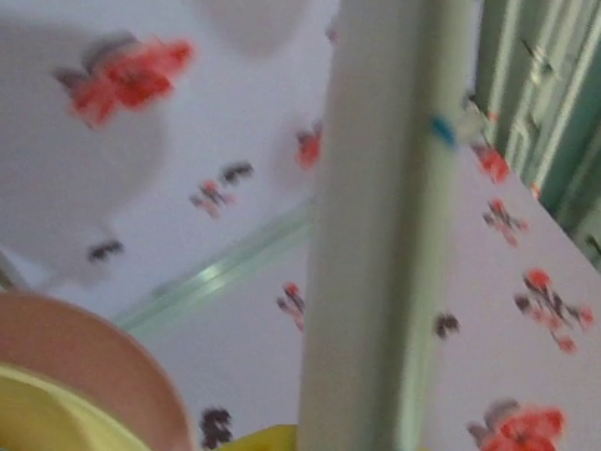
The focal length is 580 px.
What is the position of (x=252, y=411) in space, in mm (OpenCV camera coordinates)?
(-63, 246, 758)

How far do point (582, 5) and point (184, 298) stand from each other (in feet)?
7.729

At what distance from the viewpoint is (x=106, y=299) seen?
2.487 feet

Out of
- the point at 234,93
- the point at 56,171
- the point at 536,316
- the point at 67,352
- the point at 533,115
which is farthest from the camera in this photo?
the point at 533,115

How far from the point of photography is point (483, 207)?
32.08 inches

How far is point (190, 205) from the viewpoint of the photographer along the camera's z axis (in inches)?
27.32

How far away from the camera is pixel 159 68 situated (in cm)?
51.4

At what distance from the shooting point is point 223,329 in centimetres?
80.7

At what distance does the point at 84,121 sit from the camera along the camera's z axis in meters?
0.517

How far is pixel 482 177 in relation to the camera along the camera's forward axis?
2.728 ft

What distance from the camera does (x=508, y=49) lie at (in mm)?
3124

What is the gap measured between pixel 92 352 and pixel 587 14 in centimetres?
273.8

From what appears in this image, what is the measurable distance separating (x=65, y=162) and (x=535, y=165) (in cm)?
334.9

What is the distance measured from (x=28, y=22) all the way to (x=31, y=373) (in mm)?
315

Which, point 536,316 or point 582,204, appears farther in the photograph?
point 582,204

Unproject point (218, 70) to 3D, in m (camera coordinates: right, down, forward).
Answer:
(-0.077, -0.146, 0.551)

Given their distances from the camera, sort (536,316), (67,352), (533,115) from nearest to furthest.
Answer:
(67,352), (536,316), (533,115)

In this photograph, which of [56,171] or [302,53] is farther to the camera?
[302,53]

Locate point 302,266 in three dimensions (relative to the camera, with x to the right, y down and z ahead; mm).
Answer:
(4, 58, 823)

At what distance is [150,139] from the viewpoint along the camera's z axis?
1.885ft

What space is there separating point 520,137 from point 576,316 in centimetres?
289.7

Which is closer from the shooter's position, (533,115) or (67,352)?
(67,352)

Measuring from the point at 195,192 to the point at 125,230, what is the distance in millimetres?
90
